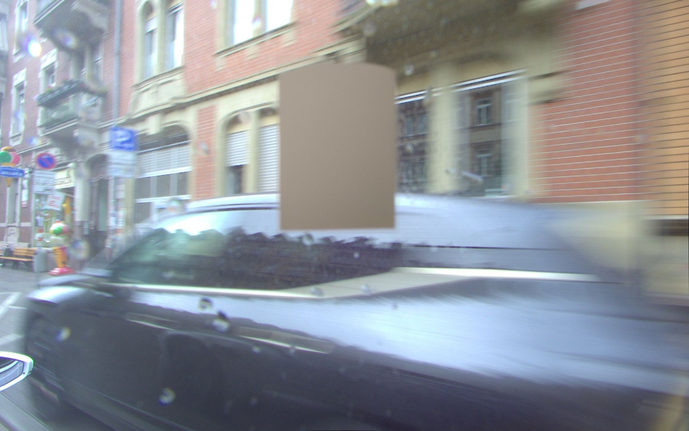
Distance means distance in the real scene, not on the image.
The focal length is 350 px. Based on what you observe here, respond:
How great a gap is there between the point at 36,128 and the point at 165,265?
51.5ft

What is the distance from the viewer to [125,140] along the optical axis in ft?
22.0

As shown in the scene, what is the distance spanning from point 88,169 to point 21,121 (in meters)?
7.42

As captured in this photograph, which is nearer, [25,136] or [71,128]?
[71,128]

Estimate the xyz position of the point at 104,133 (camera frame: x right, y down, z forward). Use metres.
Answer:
(-7.46, -2.65, 10.94)

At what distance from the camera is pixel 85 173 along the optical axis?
1155cm

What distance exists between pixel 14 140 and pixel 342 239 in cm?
2010

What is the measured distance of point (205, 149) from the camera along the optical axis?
8.25 meters

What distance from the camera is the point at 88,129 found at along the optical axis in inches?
420

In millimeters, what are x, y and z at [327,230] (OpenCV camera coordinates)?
(-82, 38, 1692)

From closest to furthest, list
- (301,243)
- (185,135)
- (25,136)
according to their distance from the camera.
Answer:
(301,243) → (185,135) → (25,136)

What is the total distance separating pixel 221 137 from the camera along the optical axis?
7.99 m

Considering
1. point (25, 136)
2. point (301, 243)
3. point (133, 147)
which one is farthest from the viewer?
point (25, 136)

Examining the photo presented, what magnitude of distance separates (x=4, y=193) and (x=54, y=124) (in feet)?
24.0

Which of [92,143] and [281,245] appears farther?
[92,143]

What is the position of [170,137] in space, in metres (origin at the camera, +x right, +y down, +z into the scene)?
(-4.65, -2.15, 9.37)

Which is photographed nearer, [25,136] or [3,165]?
[25,136]

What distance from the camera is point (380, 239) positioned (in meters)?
1.54

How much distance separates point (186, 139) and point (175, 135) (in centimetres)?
41

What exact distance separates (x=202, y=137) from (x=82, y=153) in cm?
623

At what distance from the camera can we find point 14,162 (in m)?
13.4

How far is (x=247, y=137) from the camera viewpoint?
306 inches

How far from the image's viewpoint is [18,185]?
15352mm
